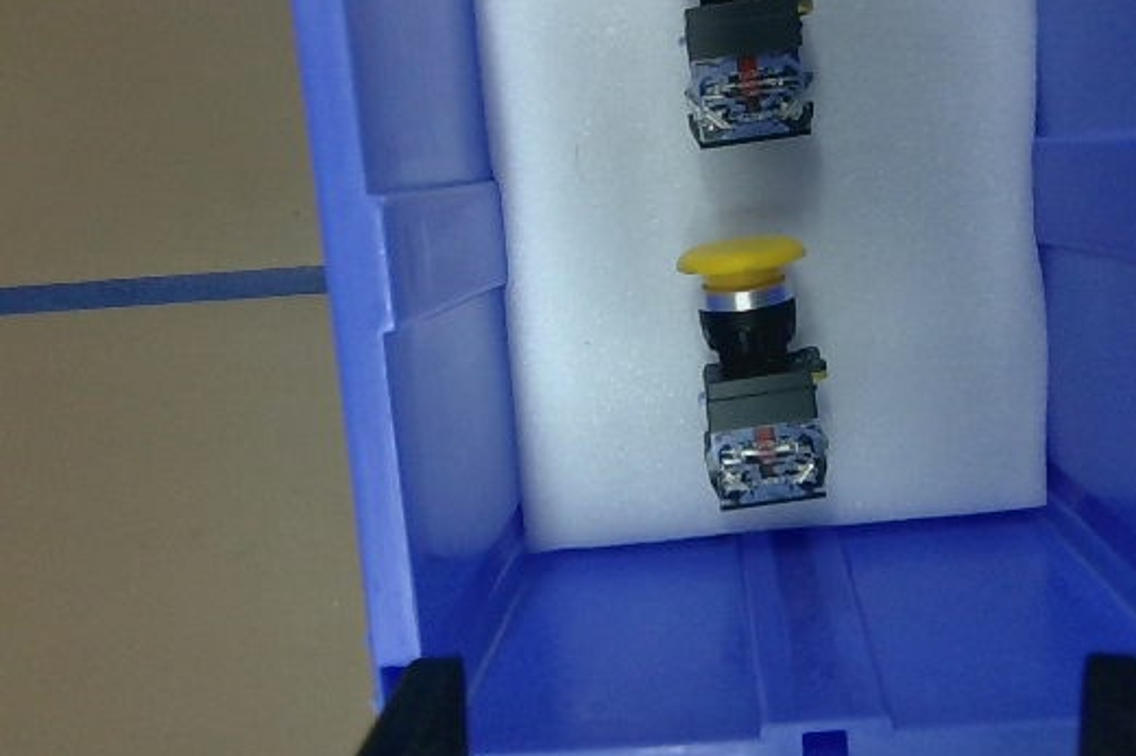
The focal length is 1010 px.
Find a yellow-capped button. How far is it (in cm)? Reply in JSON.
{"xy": [744, 264], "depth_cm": 28.7}
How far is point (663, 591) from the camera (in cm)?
30.8
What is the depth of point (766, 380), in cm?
29.6
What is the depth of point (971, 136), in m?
0.317
